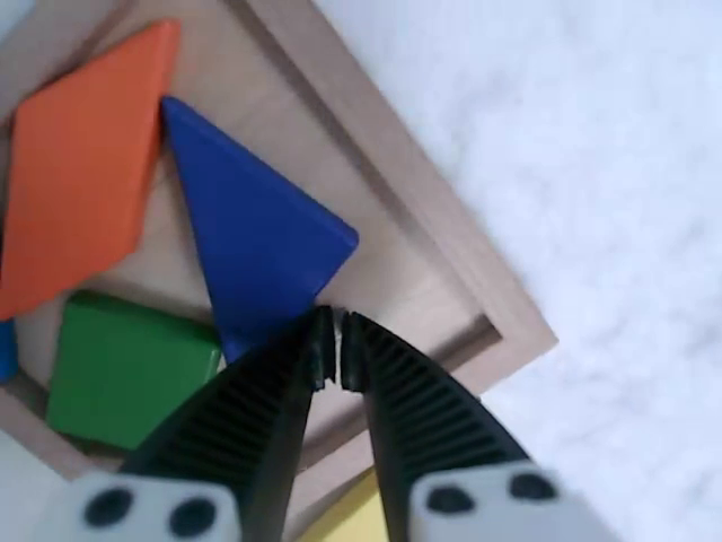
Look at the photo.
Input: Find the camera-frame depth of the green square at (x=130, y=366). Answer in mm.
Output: About 127mm.
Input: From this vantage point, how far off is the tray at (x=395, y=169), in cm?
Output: About 11.1cm.
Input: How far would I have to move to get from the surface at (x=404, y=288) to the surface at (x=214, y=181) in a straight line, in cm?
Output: About 5.1cm.
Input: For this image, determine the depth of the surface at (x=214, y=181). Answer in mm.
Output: About 110mm.
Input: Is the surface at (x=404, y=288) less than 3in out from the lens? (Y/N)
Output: N.
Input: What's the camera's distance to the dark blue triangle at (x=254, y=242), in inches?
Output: About 4.5in.
